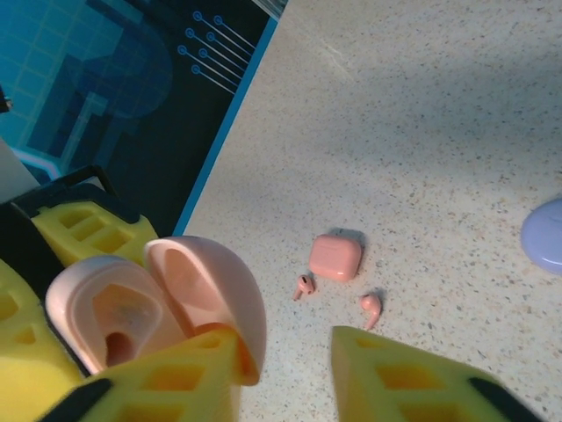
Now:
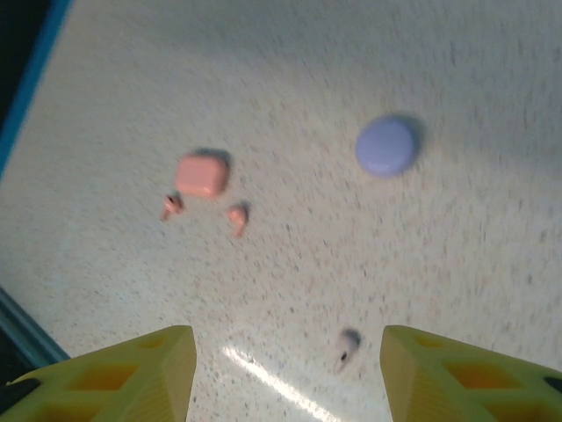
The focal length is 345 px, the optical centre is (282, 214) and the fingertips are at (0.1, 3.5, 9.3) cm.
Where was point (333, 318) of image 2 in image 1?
out of view
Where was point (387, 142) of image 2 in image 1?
out of view
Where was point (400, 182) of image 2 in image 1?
out of view
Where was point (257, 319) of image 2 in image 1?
out of view
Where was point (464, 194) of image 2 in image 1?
out of view
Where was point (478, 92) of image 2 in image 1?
out of view
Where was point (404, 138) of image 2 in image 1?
out of view
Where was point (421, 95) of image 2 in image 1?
out of view
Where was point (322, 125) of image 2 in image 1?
[474, 207]
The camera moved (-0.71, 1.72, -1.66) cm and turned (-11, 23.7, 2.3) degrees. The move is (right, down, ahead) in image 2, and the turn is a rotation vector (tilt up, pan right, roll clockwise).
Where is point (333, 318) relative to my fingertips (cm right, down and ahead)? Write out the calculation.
Match in image 1: out of view, so can't triangulate
Depth by eye ≈ 28.9 cm
Right of the camera = (x - centre x) * depth / focal length = (333 - 282) * 28.9 / 345 = 4.3 cm
Down from the camera = (y - centre y) * depth / focal length = (318 - 214) * 28.9 / 345 = 8.7 cm
From the fingertips = (right, down, depth) - fingertips = (4.3, 8.7, 28.9) - (0.1, 3.5, 9.3) = (4.2, 5.2, 19.6) cm
Is that point where the fingertips would close? no
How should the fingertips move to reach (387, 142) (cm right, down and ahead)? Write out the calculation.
Match in image 1: out of view, so can't triangulate
Depth by eye ≈ 27.5 cm
Right of the camera = (x - centre x) * depth / focal length = (387 - 282) * 27.5 / 345 = 8.4 cm
Down from the camera = (y - centre y) * depth / focal length = (142 - 214) * 27.5 / 345 = -5.7 cm
From the fingertips = (right, down, depth) - fingertips = (8.4, -5.7, 27.5) - (0.1, 3.5, 9.3) = (8.3, -9.2, 18.2) cm
Is that point where the fingertips would close? no
